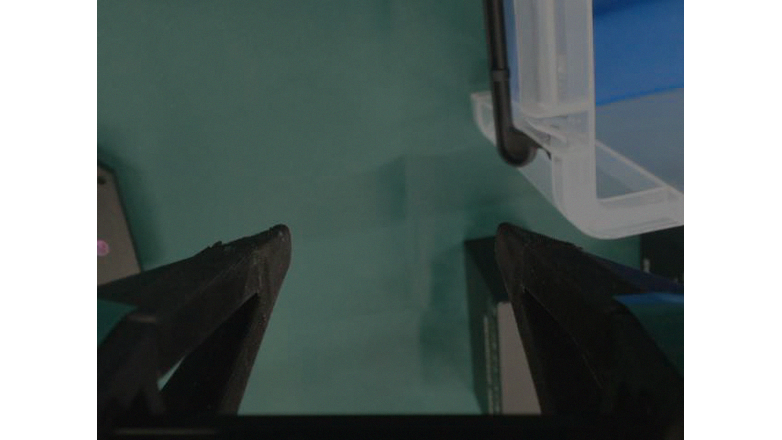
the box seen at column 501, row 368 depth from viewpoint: 35.6 cm
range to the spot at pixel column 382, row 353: 44.7 cm
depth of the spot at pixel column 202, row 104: 35.8 cm
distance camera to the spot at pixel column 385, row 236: 40.8 cm
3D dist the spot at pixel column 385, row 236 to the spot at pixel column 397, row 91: 10.1 cm
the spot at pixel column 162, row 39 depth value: 34.1 cm
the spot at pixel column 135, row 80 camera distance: 34.8 cm
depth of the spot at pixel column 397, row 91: 37.0 cm
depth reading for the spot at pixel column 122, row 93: 35.0 cm
